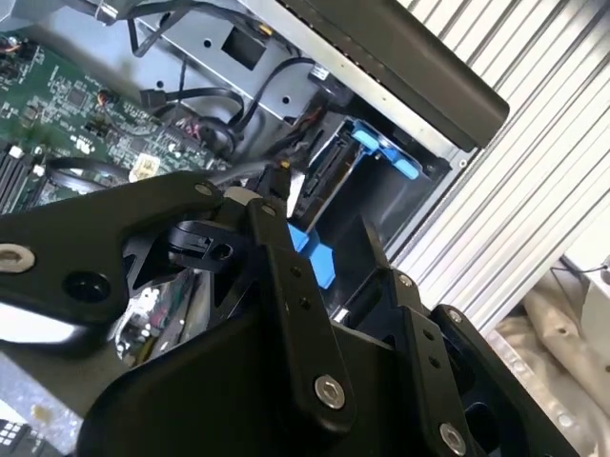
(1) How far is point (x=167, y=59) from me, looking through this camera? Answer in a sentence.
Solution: In this image, the depth of point (x=167, y=59) is roughly 0.318 meters.
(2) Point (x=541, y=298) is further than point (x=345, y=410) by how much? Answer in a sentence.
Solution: Relative to point (x=345, y=410), point (x=541, y=298) is further back by 0.702 meters.
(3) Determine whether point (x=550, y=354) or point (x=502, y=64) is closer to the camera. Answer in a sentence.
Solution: Comparing how far point (x=550, y=354) and point (x=502, y=64) are from the camera, the nearer is point (x=502, y=64).
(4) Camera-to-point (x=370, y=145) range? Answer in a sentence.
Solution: In this image, the depth of point (x=370, y=145) is roughly 0.216 meters.
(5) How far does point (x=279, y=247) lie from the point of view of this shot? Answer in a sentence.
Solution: Point (x=279, y=247) sits 0.099 meters from the camera.
